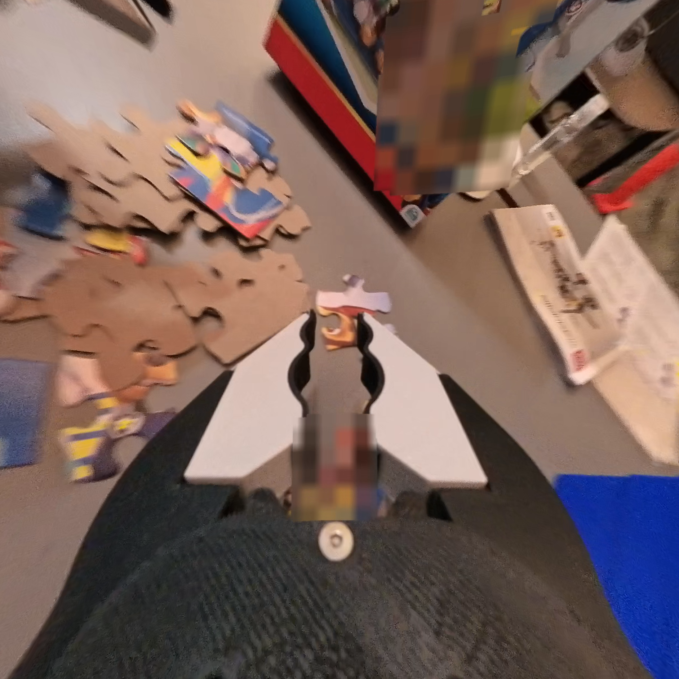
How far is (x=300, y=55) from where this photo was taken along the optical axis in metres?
0.21

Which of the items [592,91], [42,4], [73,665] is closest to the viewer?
[73,665]

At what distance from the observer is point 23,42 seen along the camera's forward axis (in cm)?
16.7

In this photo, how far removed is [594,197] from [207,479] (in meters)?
2.71

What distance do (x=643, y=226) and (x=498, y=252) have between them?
3134 millimetres

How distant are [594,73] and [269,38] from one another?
0.754ft

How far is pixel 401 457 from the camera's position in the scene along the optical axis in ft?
0.22

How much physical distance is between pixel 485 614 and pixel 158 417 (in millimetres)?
157

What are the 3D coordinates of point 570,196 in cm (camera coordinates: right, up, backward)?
(32.1, 19.8, -40.9)

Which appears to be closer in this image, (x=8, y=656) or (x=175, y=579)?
(x=175, y=579)

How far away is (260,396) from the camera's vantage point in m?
0.08

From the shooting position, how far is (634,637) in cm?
14.9

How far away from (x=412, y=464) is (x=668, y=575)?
20.6 cm

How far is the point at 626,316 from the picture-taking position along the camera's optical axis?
0.38 meters

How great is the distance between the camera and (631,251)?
0.44 metres

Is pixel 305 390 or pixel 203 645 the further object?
pixel 305 390

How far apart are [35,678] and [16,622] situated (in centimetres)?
13.1

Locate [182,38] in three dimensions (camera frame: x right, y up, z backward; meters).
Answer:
(-0.116, 0.220, -0.213)

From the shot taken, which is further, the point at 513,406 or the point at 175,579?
the point at 513,406

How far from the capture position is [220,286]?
0.580 ft

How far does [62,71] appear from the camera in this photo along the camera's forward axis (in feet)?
0.56

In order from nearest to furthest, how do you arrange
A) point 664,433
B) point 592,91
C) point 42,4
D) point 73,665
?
point 73,665, point 42,4, point 664,433, point 592,91

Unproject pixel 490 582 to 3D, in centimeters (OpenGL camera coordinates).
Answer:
(2.3, -3.8, -4.5)
